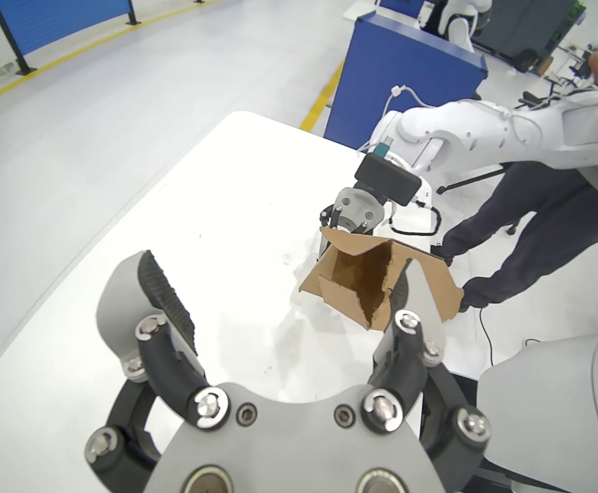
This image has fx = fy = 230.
How far back from the lens is the point at <513, 335>?
Answer:
1.20 metres
Which lies at the greater depth: the point at <306, 55> or the point at <255, 4>?
Answer:
the point at <255, 4>
depth check: the point at <90, 312> vs the point at <521, 223>, which is farther
Answer:
the point at <521, 223>
What depth does the camera see the point at <173, 280> at?
Answer:
0.37 metres
Between the point at <173, 280> and the point at <255, 4>, how far is it?
Answer:
5.10 metres
The point at <90, 312> and the point at <513, 335>: distance?
Answer:
1.77 metres
Guess how far the point at <98, 26> is from the lens.
Answer:
2.24 metres
